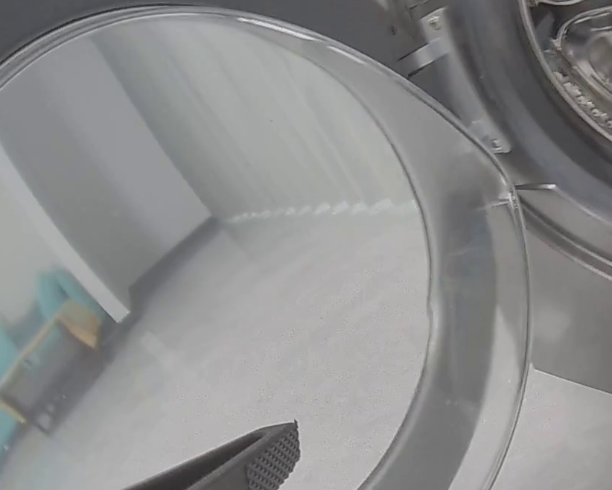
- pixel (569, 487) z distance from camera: 0.4m
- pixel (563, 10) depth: 0.4m
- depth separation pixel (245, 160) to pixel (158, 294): 0.8m
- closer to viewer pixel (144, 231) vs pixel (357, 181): Pixel (357, 181)
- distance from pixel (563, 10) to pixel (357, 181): 1.2m
